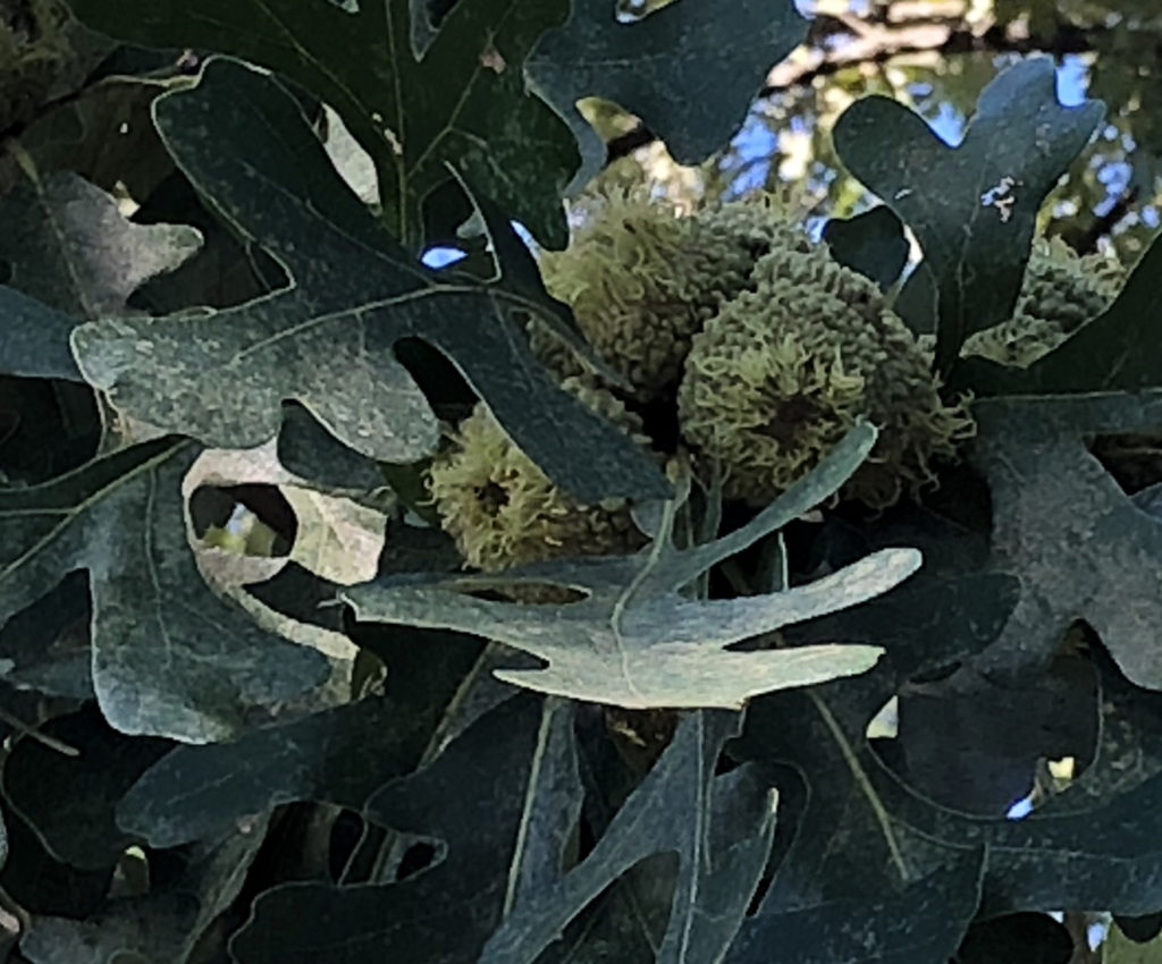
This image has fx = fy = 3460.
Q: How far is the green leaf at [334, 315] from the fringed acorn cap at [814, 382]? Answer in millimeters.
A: That's roughly 68 mm.
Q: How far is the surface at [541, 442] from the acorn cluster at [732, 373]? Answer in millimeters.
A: That's roughly 29 mm.
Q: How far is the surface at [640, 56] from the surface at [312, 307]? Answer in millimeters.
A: That's roughly 71 mm.
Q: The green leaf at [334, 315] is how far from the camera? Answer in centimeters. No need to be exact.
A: 48 cm.
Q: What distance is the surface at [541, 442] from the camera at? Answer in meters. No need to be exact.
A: 0.47 m or so.
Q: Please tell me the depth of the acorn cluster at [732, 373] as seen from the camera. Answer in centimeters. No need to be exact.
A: The depth is 48 cm.
